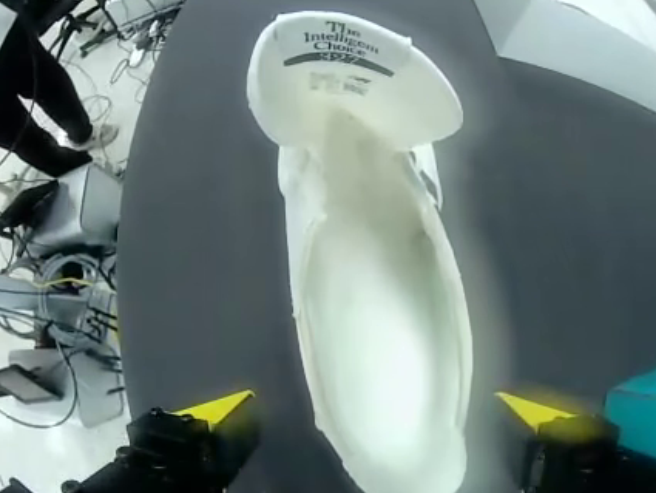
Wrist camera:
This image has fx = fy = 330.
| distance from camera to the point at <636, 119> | 25.0 centimeters. |
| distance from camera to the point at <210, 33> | 29.5 centimeters. |
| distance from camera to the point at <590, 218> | 22.4 centimeters. |
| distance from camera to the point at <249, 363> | 21.6 centimeters. |
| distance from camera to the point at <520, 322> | 21.0 centimeters. |
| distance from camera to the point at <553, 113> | 25.0 centimeters. |
